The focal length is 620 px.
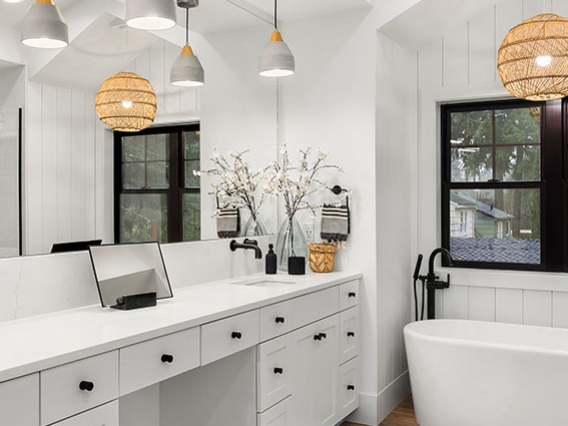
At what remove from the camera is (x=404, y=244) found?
4212mm

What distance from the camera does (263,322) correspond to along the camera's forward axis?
2.71m

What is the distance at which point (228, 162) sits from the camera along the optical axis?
3.57 meters

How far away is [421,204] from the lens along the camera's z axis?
14.3 feet

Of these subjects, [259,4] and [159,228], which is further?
[259,4]

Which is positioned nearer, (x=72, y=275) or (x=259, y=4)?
(x=72, y=275)

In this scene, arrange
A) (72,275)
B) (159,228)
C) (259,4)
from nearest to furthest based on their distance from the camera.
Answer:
(72,275), (159,228), (259,4)

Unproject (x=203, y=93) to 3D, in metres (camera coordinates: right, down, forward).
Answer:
(-0.43, -0.64, 3.37)

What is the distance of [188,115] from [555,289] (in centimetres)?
256

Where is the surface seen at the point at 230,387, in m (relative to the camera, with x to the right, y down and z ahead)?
(-0.23, 0.76, 2.68)

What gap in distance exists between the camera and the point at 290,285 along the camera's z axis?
3255 mm

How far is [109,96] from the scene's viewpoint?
2.66 m

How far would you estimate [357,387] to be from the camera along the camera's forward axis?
3689 millimetres

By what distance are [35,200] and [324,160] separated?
196cm

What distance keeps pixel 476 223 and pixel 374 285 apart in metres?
1.06

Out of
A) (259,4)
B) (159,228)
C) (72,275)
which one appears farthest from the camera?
(259,4)

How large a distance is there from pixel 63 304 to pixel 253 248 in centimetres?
145

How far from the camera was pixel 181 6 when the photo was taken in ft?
11.0

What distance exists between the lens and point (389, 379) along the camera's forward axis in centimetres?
394

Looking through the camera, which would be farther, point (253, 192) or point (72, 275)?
point (253, 192)

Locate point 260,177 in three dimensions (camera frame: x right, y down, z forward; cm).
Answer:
(-14, -21, 381)

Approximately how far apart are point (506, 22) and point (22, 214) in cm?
325

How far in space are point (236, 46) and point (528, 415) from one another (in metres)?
2.62
